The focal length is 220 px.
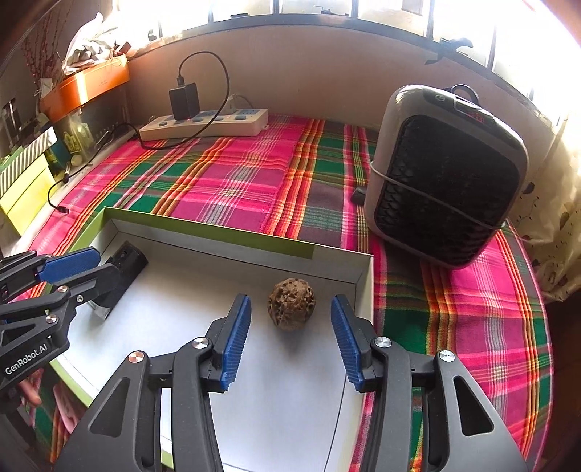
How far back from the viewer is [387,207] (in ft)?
0.51

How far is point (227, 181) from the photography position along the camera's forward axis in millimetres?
238

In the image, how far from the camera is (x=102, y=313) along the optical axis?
12.2 cm

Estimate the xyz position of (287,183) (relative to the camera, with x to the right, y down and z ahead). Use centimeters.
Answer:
(-0.2, -6.5, 23.6)

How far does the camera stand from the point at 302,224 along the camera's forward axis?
0.651ft

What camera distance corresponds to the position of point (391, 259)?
0.17m

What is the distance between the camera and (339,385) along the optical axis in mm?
113

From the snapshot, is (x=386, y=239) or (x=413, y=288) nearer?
(x=413, y=288)

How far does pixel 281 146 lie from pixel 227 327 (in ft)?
0.90

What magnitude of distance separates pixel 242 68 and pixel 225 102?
0.298ft

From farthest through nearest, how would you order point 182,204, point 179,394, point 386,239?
point 182,204 > point 386,239 > point 179,394

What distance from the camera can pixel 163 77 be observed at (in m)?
0.34

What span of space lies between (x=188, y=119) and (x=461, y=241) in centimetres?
43.4

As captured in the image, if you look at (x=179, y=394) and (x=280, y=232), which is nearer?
(x=179, y=394)

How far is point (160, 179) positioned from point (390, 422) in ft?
1.02

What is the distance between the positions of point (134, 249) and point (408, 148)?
0.22 meters

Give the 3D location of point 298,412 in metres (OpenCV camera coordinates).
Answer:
(0.006, 0.097, 0.103)

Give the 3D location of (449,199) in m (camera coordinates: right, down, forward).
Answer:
(0.109, -0.030, 0.121)

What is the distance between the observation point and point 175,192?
226 mm

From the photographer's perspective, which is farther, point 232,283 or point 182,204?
point 182,204

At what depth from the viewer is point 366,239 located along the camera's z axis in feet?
0.62

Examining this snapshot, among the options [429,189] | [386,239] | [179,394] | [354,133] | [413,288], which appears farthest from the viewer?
[354,133]

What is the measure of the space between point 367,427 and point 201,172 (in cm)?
29.8
